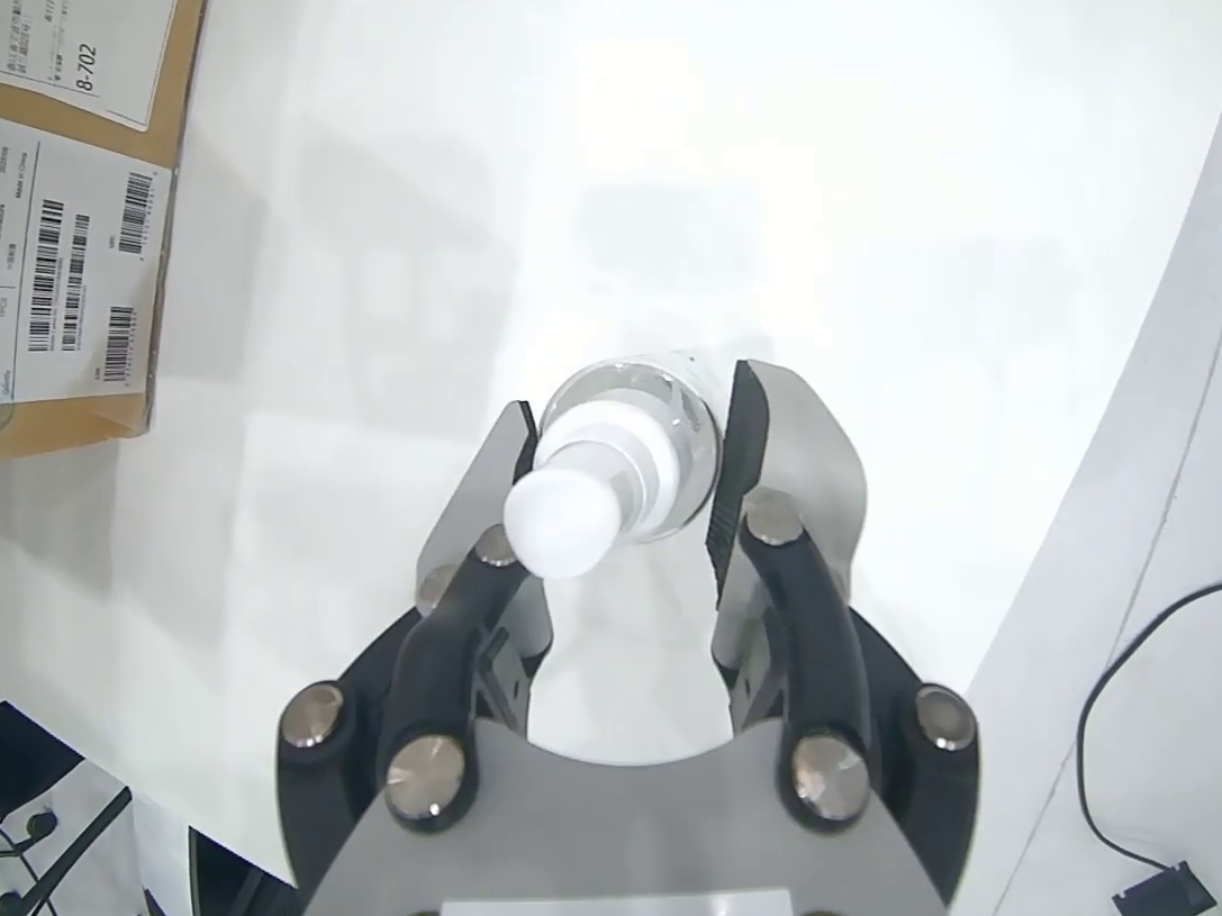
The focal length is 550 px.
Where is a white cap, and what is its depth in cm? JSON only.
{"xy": [603, 482], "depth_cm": 7.6}
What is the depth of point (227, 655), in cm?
25.4
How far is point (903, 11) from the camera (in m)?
0.17
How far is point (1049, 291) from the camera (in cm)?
17.6
